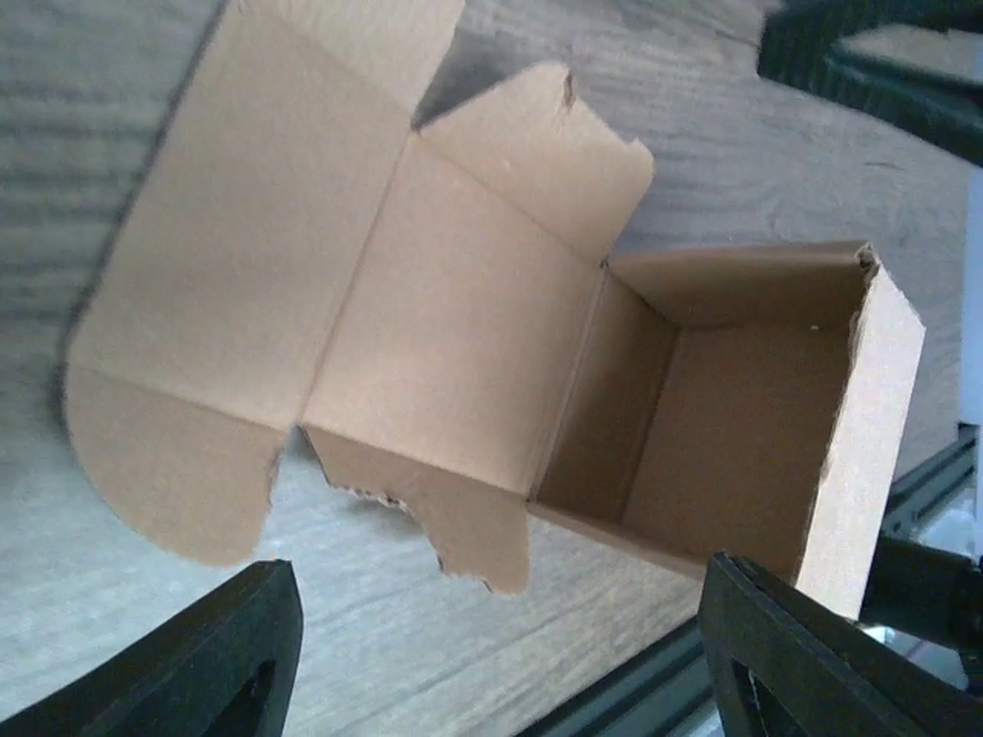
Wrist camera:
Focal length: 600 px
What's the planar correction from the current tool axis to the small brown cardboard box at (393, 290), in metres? 0.035 to the left / 0.013 up
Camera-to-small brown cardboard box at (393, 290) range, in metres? 0.197
